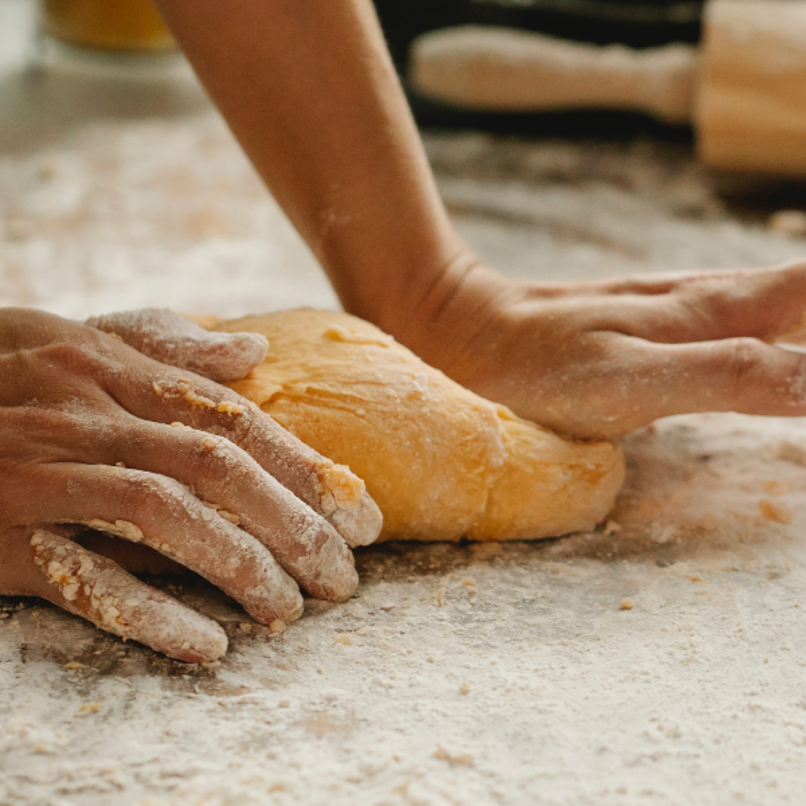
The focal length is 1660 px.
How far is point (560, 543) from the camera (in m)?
0.46
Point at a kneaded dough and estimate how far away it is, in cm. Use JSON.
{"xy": [422, 435], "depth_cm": 44.1}
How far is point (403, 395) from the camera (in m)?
0.45
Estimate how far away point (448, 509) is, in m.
0.44
